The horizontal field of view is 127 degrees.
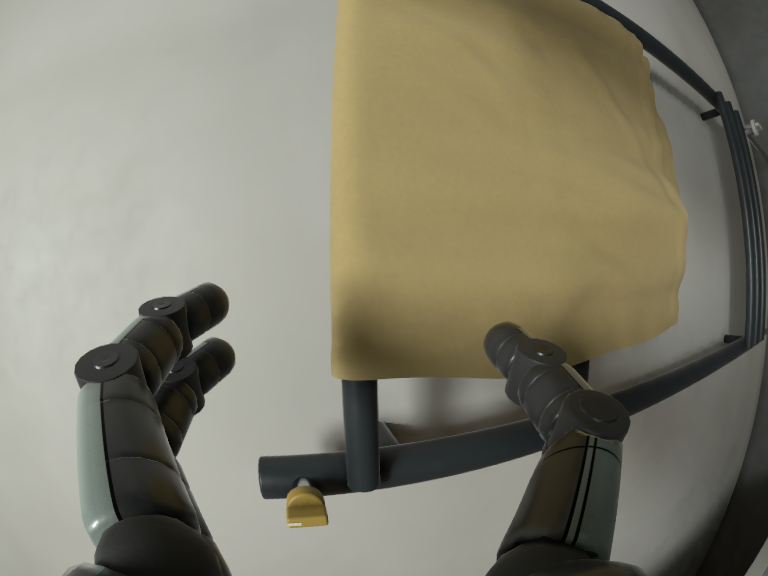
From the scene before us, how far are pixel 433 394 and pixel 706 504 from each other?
1.08m

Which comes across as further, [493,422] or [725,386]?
[725,386]

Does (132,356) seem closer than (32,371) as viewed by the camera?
Yes

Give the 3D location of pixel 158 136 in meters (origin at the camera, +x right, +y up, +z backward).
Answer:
(-0.206, 0.138, -0.248)

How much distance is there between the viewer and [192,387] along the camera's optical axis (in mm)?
99

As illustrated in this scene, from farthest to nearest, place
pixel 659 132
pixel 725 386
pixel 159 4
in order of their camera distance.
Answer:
pixel 725 386 > pixel 659 132 > pixel 159 4

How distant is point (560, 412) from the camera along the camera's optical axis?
79 mm

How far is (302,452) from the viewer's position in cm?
28.3

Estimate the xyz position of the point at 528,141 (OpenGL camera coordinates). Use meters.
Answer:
(0.103, 0.105, -0.217)

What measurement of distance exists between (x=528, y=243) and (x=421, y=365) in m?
0.11

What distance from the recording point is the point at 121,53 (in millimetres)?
229

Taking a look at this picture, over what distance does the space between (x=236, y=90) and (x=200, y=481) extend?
1.205 ft

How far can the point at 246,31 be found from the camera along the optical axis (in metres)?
0.27

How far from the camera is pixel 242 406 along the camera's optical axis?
27.0 centimetres

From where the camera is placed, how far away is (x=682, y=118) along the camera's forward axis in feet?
1.52

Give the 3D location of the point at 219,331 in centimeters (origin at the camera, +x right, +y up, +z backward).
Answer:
(-13.8, -3.6, -26.6)

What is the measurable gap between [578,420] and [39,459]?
46.6cm

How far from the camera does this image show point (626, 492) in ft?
1.34

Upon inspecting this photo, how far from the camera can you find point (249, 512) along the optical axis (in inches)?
10.55

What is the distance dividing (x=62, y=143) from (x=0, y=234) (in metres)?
0.12

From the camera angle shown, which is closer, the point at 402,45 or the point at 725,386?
the point at 402,45

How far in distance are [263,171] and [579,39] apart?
0.33m

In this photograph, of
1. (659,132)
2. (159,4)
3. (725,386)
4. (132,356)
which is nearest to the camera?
(132,356)
